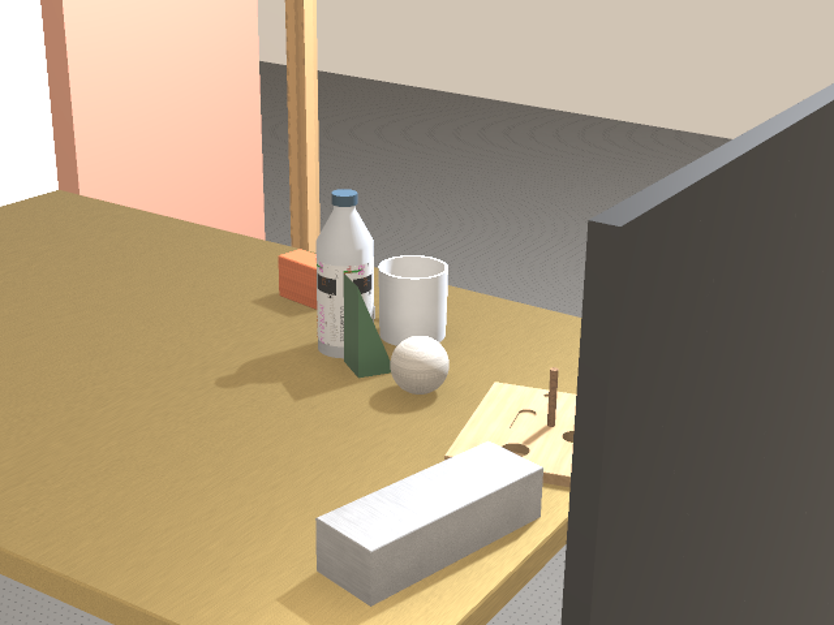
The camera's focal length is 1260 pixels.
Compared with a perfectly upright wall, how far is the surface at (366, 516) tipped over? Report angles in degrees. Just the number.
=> 90
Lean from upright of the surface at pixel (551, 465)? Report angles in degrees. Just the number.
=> 90
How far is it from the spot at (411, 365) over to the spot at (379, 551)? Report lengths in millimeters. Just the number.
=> 382
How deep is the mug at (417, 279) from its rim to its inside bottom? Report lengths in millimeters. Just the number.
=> 88
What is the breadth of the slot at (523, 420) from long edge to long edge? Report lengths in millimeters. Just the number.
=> 20
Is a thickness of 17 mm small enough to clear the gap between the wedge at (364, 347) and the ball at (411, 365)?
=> Yes
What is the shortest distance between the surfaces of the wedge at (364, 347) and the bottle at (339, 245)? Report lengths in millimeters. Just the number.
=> 7
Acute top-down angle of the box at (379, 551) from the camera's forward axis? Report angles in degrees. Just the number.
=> 47
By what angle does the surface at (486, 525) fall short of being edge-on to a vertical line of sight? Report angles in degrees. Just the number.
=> 0
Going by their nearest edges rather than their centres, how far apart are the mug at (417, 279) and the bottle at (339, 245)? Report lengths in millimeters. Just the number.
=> 15
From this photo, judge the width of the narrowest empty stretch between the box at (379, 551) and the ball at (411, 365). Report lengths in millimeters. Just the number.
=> 198
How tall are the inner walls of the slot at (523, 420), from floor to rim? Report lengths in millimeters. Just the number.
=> 3
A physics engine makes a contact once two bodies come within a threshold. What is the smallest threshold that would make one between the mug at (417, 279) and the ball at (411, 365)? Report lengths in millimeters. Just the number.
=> 92
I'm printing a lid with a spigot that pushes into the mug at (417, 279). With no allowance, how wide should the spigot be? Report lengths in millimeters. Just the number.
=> 79
